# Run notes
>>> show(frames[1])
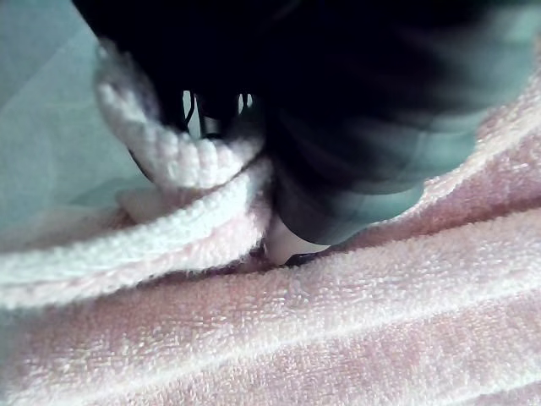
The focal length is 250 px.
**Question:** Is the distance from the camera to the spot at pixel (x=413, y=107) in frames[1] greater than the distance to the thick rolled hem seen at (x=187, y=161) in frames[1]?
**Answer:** no

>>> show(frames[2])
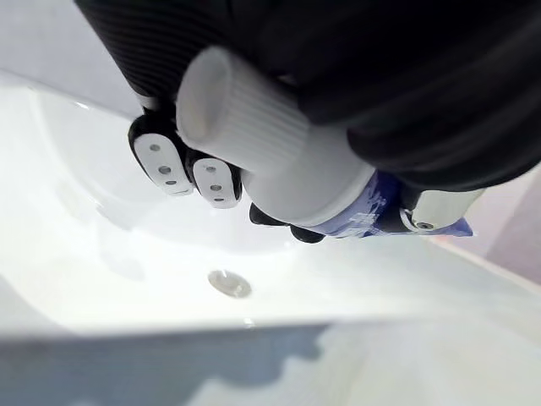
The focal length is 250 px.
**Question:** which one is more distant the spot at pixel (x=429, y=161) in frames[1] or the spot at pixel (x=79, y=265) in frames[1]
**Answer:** the spot at pixel (x=79, y=265) in frames[1]

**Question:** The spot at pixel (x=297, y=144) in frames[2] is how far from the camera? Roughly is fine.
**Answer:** 7 cm

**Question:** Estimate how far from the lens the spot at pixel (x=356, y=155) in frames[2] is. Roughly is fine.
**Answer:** 7 cm

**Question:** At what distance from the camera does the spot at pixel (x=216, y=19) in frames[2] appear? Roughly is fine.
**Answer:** 5 cm

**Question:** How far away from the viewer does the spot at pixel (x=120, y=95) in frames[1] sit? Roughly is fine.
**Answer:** 7 cm

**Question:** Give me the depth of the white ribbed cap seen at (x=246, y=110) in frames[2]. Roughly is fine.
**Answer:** 6 cm

